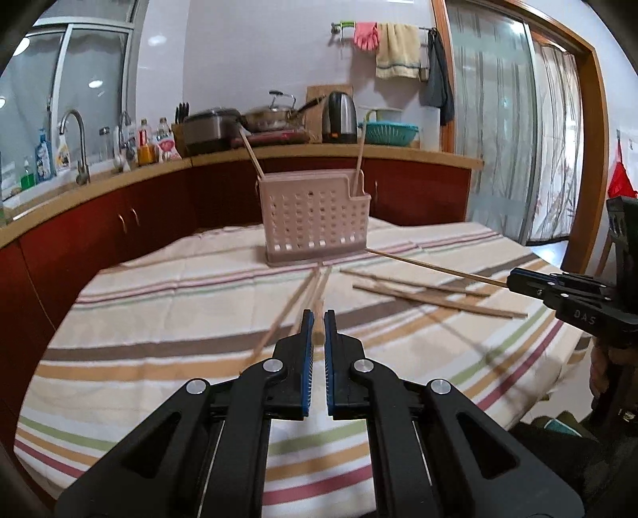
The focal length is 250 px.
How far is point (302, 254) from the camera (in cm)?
40.7
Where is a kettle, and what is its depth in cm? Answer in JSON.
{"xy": [339, 112], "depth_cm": 81.7}
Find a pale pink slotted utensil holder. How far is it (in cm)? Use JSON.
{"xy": [313, 214], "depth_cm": 37.9}
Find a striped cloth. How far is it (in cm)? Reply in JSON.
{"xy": [169, 317], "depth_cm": 27.8}
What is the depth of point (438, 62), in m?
0.83
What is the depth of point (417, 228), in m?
0.55
